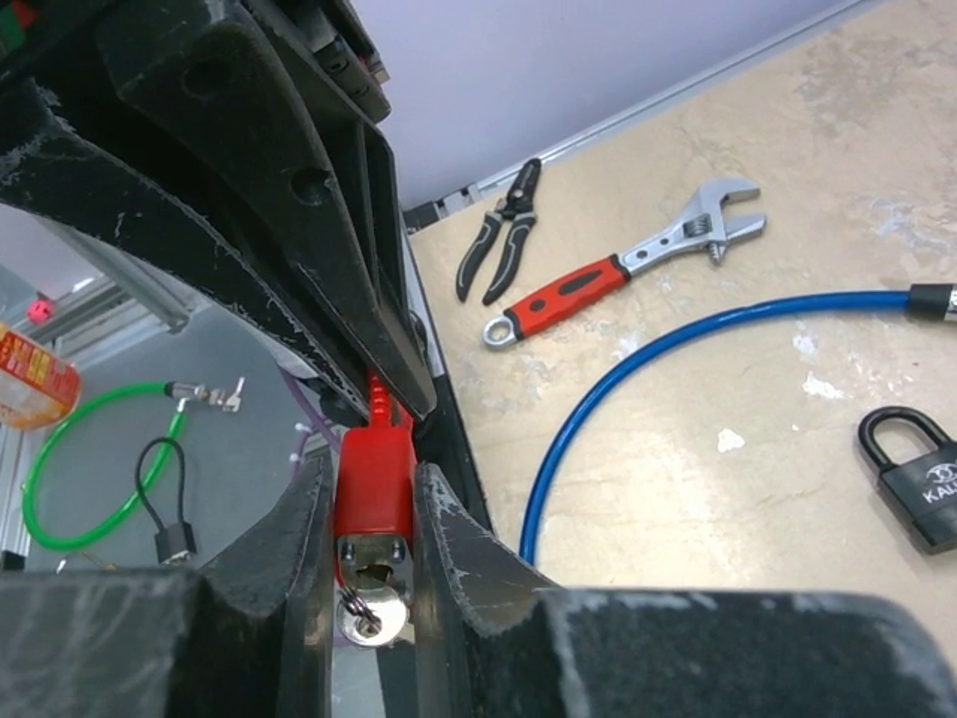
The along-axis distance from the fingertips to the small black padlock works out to 116 millimeters.
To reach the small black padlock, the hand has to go right.
